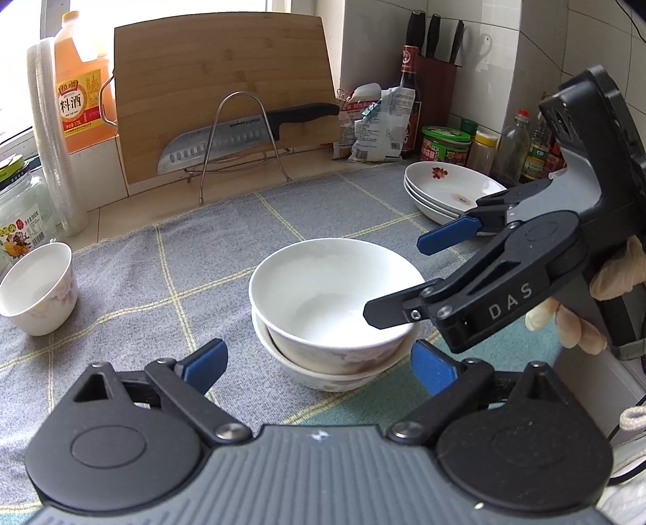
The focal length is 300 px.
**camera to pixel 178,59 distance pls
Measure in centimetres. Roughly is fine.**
31 centimetres

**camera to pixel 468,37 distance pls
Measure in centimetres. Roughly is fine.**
46 centimetres

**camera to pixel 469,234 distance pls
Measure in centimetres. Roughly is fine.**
21 centimetres

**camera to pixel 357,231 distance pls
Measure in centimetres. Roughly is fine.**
36 centimetres

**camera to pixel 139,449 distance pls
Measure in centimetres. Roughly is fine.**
5 centimetres

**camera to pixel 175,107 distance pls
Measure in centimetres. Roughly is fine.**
34 centimetres

